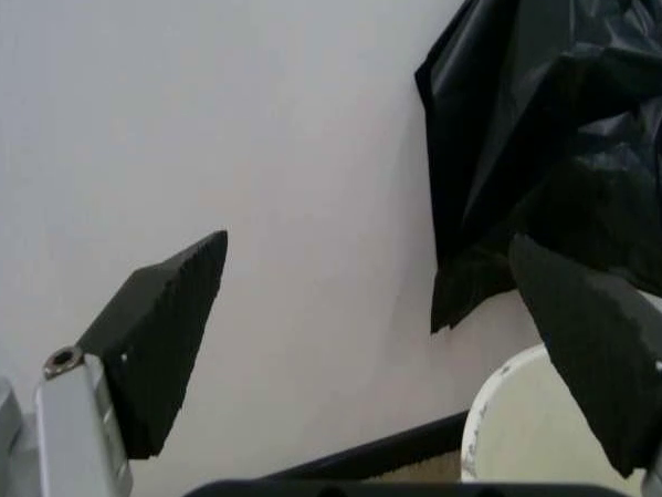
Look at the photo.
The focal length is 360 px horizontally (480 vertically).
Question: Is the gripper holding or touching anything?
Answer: The jaws are open and nothing appears to be held between them.

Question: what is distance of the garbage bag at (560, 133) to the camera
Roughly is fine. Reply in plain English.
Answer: 341 mm or so.

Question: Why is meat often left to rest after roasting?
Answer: So it keeps more of its juices

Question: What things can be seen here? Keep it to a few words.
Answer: Gripper jaws, pale wall, black plastic, pale rounded object, dark strip along the wall's base

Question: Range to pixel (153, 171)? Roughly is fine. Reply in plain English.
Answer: Looks like 430 mm.

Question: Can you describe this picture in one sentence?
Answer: A robot gripper's two open dark jaws are in front of a plain pale wall, with shiny black plastic at the upper right and a pale, rounded object with a worn rim below it.

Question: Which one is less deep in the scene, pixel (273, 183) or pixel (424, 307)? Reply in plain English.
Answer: Pixel (273, 183) is closest.

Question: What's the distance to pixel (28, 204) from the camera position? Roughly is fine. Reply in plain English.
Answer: Somewhere near 425 mm.

